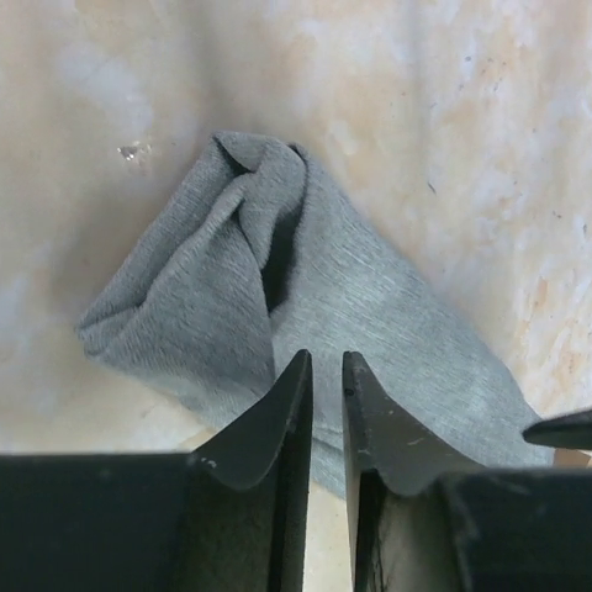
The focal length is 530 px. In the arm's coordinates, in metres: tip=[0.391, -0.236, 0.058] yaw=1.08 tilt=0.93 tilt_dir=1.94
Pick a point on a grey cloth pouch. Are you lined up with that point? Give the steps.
Grey cloth pouch: at (263, 276)
Spot straight below the gripper: (271, 343)
Error right in the picture ≈ 0.004 m
Error up in the picture ≈ 0.019 m
Picture right, in the arm's axes = (cos(yaw), sin(yaw)) = (cos(1.08), sin(1.08)) = (0.471, 0.882)
Picture up, in the arm's axes = (-sin(yaw), cos(yaw)) = (-0.882, 0.471)
Move = error right × picture right + error up × picture up = 0.004 × (0.471, 0.882) + 0.019 × (-0.882, 0.471) = (-0.015, 0.012) m
New position = tip + move = (0.391, -0.236) + (-0.015, 0.012) = (0.376, -0.224) m
Length of the move = √((-0.015)² + 0.012²) = 0.019 m
Lined up (within 0.02 m)? 0.019 < 0.02, so yes
